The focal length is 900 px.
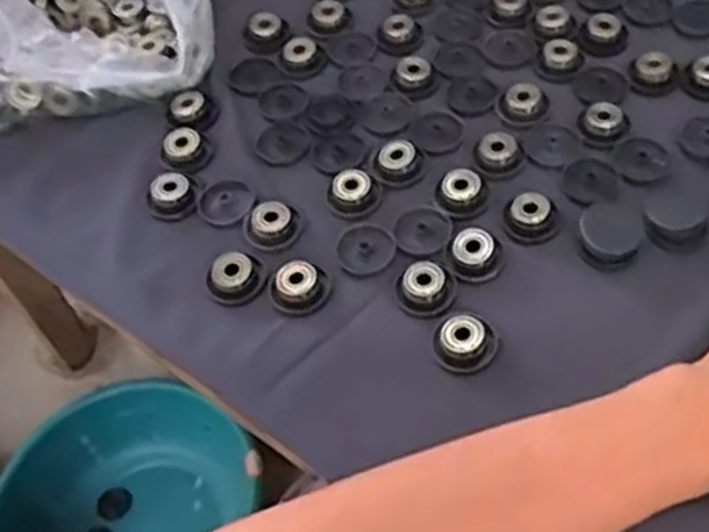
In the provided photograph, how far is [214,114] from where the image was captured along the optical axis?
58.8cm

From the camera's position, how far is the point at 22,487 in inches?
36.38

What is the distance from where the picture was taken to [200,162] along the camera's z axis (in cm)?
55.9

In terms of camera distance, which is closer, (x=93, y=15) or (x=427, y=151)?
(x=427, y=151)

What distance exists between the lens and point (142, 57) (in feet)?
1.92

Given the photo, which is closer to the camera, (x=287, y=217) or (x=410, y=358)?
(x=410, y=358)

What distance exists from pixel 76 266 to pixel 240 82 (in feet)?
0.53

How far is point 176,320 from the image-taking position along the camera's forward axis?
50.0cm

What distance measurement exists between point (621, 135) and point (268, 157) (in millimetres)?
215

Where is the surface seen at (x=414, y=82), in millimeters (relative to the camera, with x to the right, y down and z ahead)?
(39, -119, 576)

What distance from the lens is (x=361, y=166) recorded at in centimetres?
54.4

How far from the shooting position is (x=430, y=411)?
460 millimetres

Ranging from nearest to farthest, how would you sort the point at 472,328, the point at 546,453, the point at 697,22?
the point at 546,453
the point at 472,328
the point at 697,22

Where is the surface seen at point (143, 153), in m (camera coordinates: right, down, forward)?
(-0.133, -0.072, 0.575)

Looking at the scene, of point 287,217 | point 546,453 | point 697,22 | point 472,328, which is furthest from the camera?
point 697,22

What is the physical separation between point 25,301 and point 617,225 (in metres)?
0.73

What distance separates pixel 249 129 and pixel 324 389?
0.19 m

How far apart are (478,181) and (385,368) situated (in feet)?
0.41

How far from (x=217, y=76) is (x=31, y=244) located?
160mm

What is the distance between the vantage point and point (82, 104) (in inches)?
22.82

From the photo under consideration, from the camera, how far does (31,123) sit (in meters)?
0.59

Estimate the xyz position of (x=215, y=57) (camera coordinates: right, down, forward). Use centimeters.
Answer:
(-9.4, -14.1, 60.9)

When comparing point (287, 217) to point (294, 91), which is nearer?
point (287, 217)
